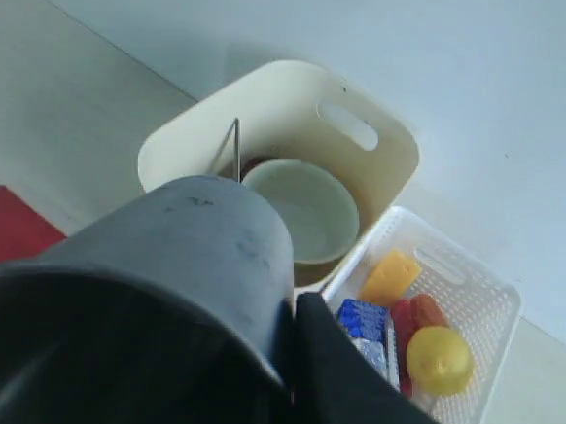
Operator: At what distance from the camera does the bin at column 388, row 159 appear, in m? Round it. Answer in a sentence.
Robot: In camera coordinates, the bin at column 388, row 159 has a depth of 0.49 meters.
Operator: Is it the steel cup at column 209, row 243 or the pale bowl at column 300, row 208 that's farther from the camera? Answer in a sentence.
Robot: When the steel cup at column 209, row 243 and the pale bowl at column 300, row 208 are compared by camera distance, the farther is the pale bowl.
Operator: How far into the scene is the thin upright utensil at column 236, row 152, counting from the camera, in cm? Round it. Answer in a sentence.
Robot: From the lens, the thin upright utensil at column 236, row 152 is about 50 centimeters away.
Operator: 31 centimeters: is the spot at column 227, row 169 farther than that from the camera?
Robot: Yes.
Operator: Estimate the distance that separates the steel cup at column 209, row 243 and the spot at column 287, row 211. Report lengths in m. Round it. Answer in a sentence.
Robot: In the real scene, the steel cup at column 209, row 243 and the spot at column 287, row 211 are separated by 0.43 meters, point to point.
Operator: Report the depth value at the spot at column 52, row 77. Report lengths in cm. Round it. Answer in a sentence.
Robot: In this image, the depth of the spot at column 52, row 77 is roughly 58 centimeters.
